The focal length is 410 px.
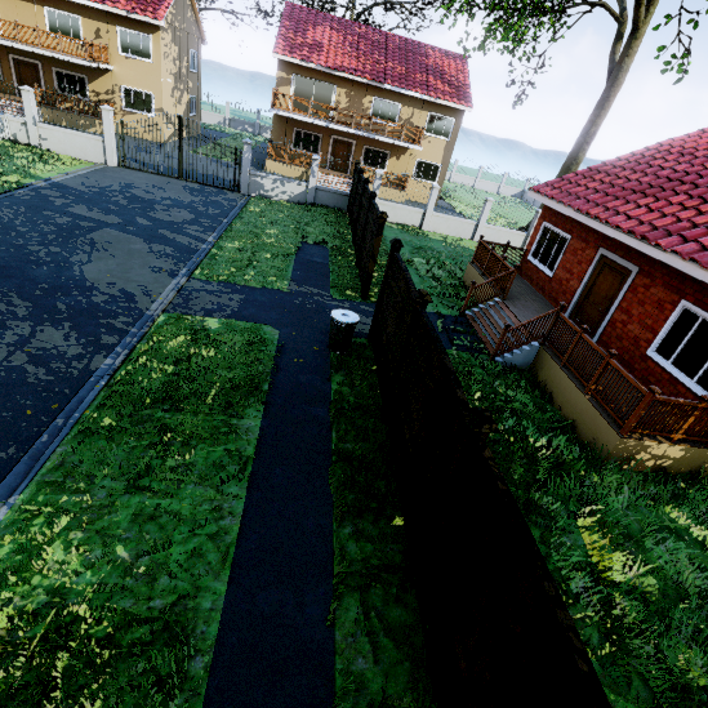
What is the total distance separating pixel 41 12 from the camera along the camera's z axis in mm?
25967

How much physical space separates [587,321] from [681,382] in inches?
143

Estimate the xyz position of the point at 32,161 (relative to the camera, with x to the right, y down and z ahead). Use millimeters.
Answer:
(-13931, -8302, 18683)

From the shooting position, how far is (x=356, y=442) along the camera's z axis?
717cm

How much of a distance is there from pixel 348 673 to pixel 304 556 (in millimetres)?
1450

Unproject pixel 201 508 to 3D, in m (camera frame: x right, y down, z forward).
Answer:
(-2.05, 2.10, 5.56)

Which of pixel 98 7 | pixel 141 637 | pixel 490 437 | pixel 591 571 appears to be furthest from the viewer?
pixel 98 7

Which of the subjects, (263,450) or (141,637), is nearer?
(141,637)

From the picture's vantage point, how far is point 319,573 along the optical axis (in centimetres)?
507

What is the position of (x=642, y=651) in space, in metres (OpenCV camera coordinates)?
(3.50, 3.61, 4.76)

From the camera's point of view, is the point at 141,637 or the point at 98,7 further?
the point at 98,7

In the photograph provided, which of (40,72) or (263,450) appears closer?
(263,450)

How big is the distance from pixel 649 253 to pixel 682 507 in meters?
5.57

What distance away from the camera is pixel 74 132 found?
66.5ft

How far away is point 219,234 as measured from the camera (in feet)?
51.2

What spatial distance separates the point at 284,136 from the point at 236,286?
22.4 metres

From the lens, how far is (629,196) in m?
11.5

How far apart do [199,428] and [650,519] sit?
770 centimetres

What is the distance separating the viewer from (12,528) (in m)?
4.95

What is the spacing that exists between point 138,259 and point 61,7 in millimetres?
25091

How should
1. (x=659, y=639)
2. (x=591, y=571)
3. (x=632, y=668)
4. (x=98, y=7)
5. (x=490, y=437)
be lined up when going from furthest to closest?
(x=98, y=7) → (x=490, y=437) → (x=591, y=571) → (x=659, y=639) → (x=632, y=668)

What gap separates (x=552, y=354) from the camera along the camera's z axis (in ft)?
33.4

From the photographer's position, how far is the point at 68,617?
4.22 meters
